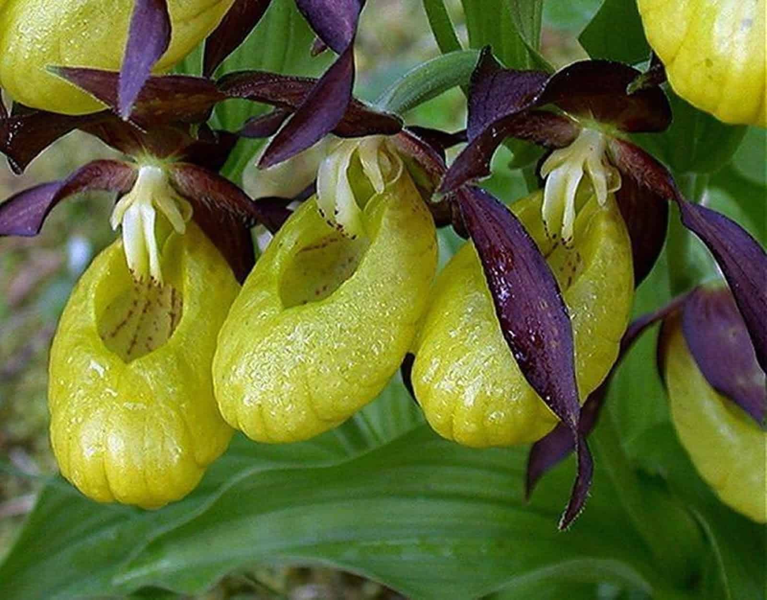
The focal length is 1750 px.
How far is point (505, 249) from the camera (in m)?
0.210
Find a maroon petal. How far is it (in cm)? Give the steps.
Pixel: (529, 317)
Endpoints: (479, 189), (582, 506)
Apparent span = √((582 − 479)² + (506 − 189)²) = 333 px
Physical span ≈ 4.0 cm
Depth = focal length × physical span / apparent span = 1750 × 4.0 / 333 = 21.0 cm
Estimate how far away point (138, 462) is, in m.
0.222
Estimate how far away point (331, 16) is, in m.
0.193
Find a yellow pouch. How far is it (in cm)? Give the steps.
Pixel: (140, 374)
Endpoints: (115, 500), (170, 233)
Apparent span = √((170 − 115)² + (500 − 233)²) = 273 px
Physical span ≈ 3.6 cm
Depth = focal length × physical span / apparent span = 1750 × 3.6 / 273 = 23.1 cm
